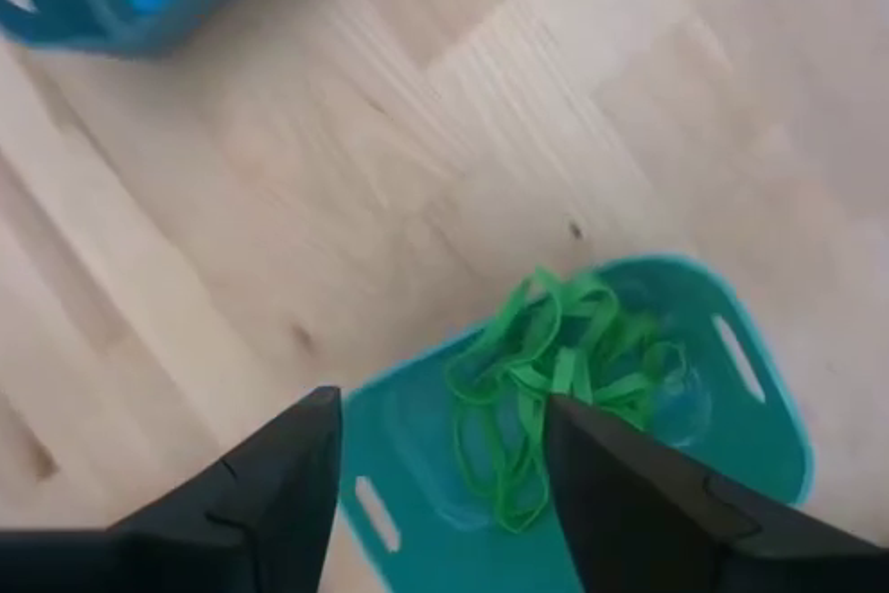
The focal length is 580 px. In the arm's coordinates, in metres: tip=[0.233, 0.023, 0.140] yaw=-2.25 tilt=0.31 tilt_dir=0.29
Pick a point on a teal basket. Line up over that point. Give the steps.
Teal basket: pixel (476, 577)
Where the gripper would land: (498, 308)
Offset right in the picture ≈ -0.004 m
Offset up in the picture ≈ -0.114 m
Picture right, in the arm's axes = (cos(yaw), sin(yaw)) = (cos(-2.25), sin(-2.25)) = (-0.628, -0.778)
Picture up, in the arm's axes = (-sin(yaw), cos(yaw)) = (0.778, -0.628)
Move = offset right × picture right + offset up × picture up = -0.004 × (-0.628, -0.778) + (-0.114) × (0.778, -0.628) = (-0.086, 0.075) m
Goal = tip + move = (0.233, 0.023) + (-0.086, 0.075) = (0.147, 0.098) m
Length of the move = √((-0.086)² + 0.075²) = 0.114 m
Lined up before moving (within 0.02 m)? 0.114 ≥ 0.02, so no
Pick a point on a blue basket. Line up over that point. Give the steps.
Blue basket: pixel (149, 24)
Where the gripper would land: (498, 308)
Offset right in the picture ≈ -0.136 m
Offset up in the picture ≈ 0.106 m
Picture right, in the arm's axes = (cos(yaw), sin(yaw)) = (cos(-2.25), sin(-2.25)) = (-0.628, -0.778)
Picture up, in the arm's axes = (-sin(yaw), cos(yaw)) = (0.778, -0.628)
Move = offset right × picture right + offset up × picture up = -0.136 × (-0.628, -0.778) + 0.106 × (0.778, -0.628) = (0.168, 0.039) m
Goal = tip + move = (0.233, 0.023) + (0.168, 0.039) = (0.401, 0.062) m
Length of the move = √(0.168² + 0.039²) = 0.172 m
Lined up before moving (within 0.02 m)? 0.172 ≥ 0.02, so no
